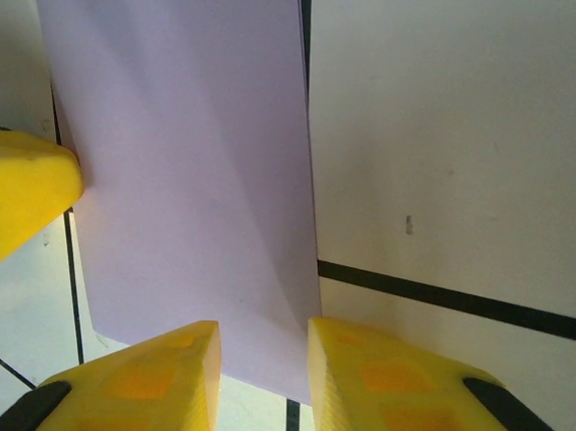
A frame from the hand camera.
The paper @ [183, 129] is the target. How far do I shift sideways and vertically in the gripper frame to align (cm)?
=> 2.1 cm to the left, 4.0 cm up
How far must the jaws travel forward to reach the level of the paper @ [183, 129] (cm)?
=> 3.7 cm
